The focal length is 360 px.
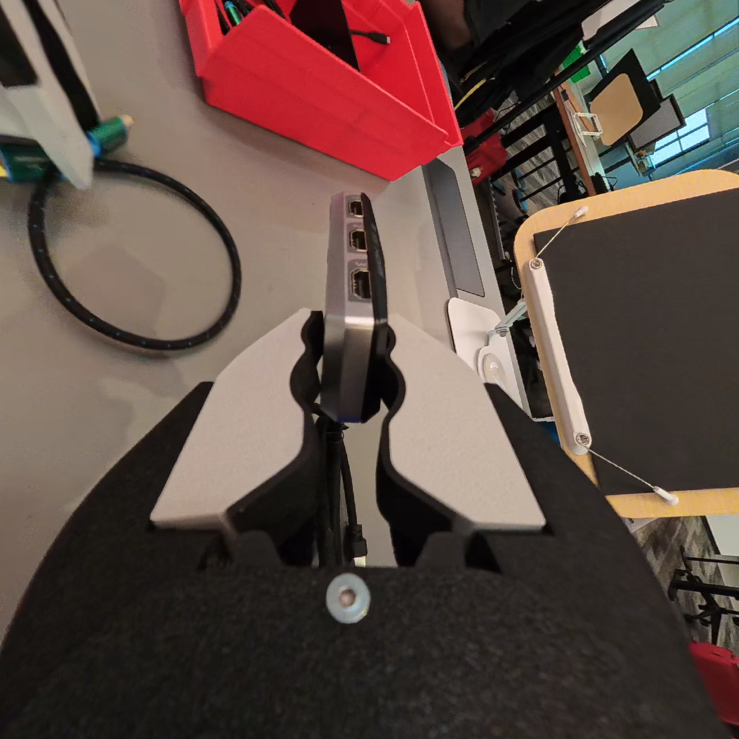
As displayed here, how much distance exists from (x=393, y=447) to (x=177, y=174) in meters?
0.30

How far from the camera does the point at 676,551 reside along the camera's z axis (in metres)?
3.94

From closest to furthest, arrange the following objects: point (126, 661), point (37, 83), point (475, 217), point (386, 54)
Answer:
point (126, 661) → point (37, 83) → point (386, 54) → point (475, 217)

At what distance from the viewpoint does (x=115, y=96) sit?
9.63 inches

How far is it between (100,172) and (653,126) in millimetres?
3618

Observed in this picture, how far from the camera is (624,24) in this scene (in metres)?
0.75

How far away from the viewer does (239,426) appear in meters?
0.08

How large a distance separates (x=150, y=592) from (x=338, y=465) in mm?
157

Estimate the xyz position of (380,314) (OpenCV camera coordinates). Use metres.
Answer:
(0.003, -0.016, 0.100)

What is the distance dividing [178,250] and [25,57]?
0.13 m

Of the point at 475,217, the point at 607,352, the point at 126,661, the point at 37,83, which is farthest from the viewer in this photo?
the point at 475,217

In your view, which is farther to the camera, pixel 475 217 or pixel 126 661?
pixel 475 217

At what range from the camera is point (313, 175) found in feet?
1.25

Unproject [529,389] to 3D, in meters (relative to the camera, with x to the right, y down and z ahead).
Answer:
(1.015, 0.115, 2.391)

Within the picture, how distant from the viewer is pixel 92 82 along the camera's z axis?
0.23 m

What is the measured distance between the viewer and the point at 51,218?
0.665 feet

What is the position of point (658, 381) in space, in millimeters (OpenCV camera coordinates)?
(281, 10, 372)

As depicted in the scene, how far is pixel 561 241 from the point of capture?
412mm

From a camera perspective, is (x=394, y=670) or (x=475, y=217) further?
(x=475, y=217)

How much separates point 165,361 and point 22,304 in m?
0.08

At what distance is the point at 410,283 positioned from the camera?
464 millimetres

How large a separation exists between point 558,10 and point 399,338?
1.42m

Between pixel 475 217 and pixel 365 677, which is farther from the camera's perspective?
pixel 475 217
